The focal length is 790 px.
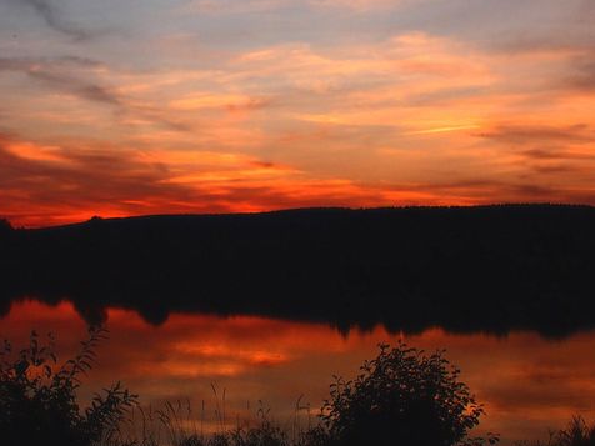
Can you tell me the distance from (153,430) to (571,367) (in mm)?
22502

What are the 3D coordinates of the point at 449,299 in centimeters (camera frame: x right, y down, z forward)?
(1362, 677, 7534)

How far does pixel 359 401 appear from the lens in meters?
13.1

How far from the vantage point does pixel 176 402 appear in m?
26.4

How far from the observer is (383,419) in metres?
12.6

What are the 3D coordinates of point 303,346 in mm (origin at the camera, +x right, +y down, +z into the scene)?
(170, 6602, 43960)

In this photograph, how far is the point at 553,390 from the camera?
99.8ft

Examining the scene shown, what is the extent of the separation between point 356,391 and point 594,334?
131 ft

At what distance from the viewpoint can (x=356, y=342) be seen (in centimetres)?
4615

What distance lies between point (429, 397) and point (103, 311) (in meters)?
46.3

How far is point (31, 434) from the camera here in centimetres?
1037

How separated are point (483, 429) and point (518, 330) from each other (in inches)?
1205

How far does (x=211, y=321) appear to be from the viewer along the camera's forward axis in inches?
2286

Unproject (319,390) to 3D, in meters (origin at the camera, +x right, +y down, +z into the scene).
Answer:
(0.70, 6.05, 29.93)

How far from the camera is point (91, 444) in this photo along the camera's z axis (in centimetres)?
1139

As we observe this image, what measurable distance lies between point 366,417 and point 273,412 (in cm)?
1240

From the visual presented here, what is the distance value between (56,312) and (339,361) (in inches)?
1277

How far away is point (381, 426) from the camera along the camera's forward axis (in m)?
12.5

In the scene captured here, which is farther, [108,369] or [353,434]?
[108,369]

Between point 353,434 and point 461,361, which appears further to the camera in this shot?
point 461,361
